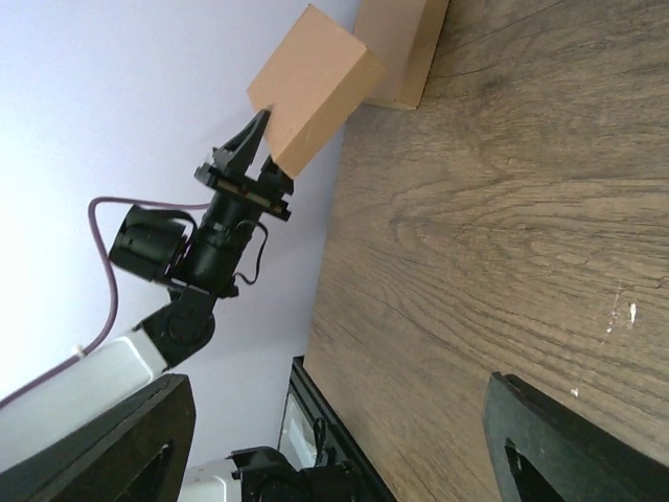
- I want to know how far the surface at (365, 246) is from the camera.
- roughly 56 centimetres
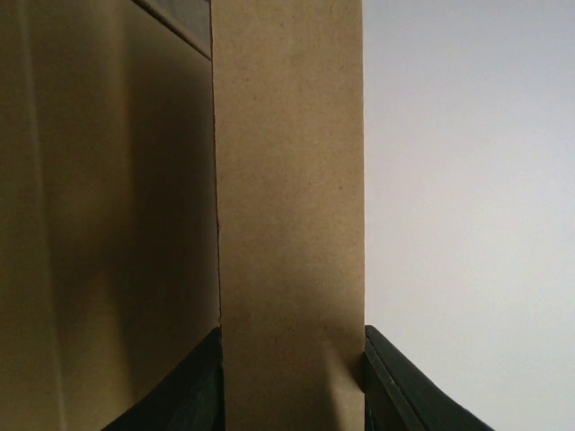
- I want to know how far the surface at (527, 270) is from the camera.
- roughly 36 centimetres
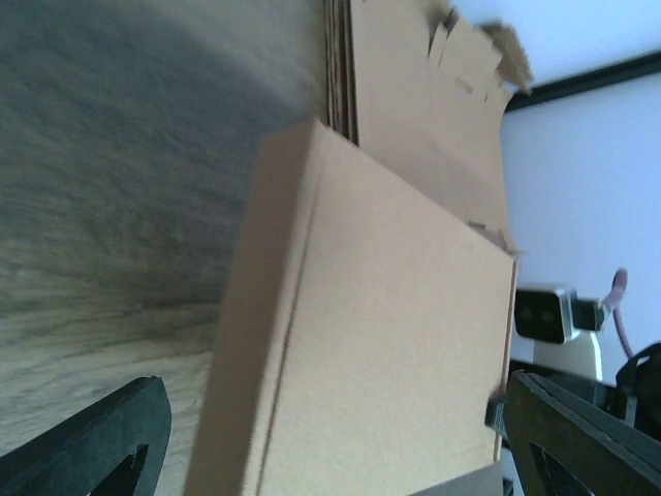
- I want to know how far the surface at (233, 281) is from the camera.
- roughly 14 centimetres
